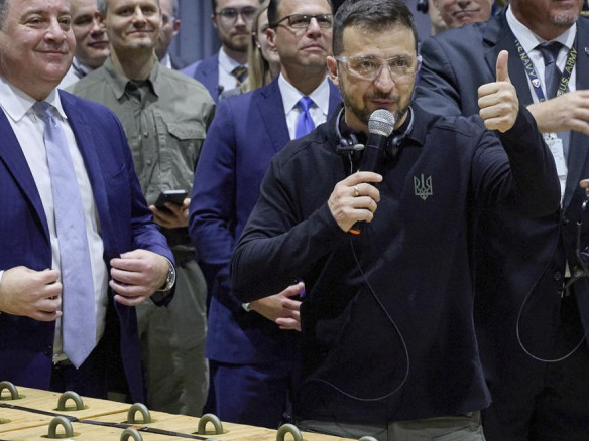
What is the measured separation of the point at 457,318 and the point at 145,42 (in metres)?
2.19

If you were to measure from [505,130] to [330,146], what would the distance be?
40 cm

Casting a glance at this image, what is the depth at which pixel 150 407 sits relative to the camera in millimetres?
4843

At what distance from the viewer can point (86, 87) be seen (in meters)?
4.92

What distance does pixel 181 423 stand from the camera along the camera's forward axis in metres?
2.81

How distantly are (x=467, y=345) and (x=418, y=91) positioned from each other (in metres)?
0.77

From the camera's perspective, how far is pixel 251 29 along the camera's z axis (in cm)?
536

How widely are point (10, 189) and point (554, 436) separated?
145 centimetres

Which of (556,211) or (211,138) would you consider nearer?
(556,211)

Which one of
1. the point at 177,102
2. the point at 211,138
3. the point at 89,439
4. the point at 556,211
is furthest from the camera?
the point at 177,102

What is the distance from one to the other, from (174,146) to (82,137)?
4.42 ft

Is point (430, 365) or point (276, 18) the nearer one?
point (430, 365)

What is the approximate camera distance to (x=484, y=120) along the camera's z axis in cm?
277

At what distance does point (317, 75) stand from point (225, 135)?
0.32 m

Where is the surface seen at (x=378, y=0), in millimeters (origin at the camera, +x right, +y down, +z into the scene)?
(174, -455, 2964)

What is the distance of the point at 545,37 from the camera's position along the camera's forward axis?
3517mm

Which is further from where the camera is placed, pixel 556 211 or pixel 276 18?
pixel 276 18

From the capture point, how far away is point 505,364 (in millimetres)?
3435

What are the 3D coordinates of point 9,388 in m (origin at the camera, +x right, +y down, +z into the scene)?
(-0.62, 0.37, 3.11)

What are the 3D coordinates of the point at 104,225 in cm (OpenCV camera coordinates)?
(-47, 1, 352)

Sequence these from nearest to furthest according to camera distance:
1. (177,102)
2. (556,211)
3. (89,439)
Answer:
(89,439)
(556,211)
(177,102)

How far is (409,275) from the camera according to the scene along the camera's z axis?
2.94 meters

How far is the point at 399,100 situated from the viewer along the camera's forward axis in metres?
2.94
